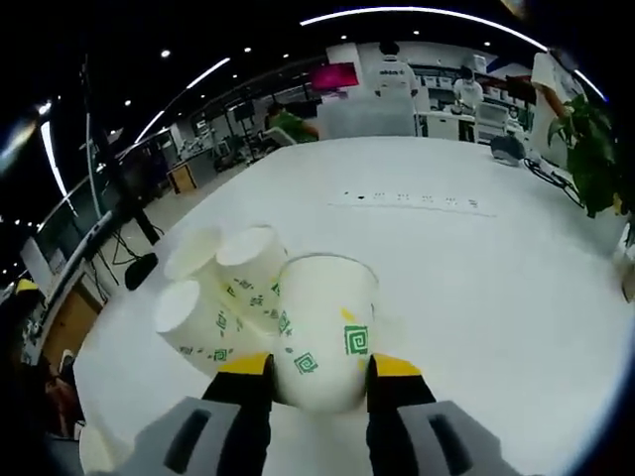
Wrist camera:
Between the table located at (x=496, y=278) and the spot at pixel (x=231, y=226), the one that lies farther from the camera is the spot at pixel (x=231, y=226).
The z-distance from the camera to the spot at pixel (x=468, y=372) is 4.6 inches.
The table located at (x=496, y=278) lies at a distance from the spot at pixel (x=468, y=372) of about 4.6 inches.
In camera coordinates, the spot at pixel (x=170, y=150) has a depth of 164.0 inches.
